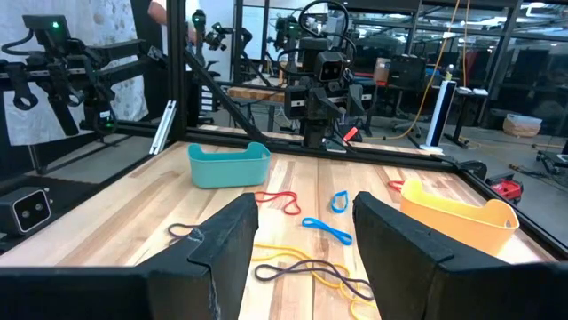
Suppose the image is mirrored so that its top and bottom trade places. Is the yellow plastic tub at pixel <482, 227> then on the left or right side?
right
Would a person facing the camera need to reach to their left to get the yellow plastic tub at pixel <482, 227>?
yes
